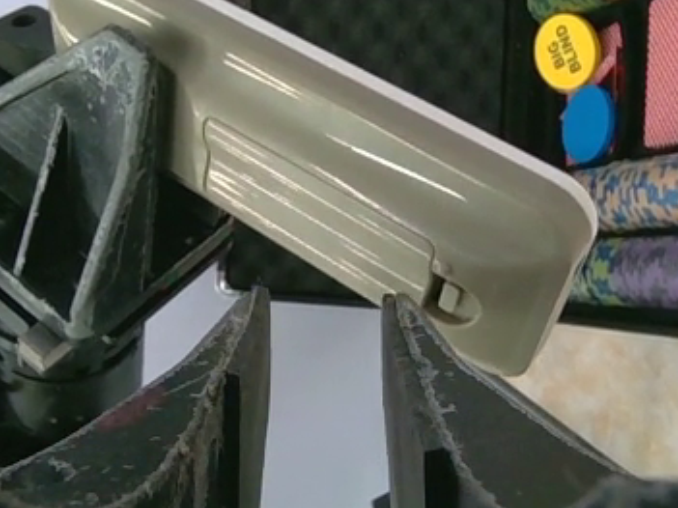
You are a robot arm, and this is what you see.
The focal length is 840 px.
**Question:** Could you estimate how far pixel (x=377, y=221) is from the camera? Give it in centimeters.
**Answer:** 16.3

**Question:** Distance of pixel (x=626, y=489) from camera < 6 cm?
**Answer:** Yes.

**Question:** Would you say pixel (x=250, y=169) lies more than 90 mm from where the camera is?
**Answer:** Yes.

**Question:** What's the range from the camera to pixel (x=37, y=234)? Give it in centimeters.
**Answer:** 20.4

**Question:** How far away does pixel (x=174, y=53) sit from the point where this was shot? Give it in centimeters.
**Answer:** 17.2

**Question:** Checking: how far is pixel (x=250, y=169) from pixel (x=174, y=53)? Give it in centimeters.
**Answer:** 2.9

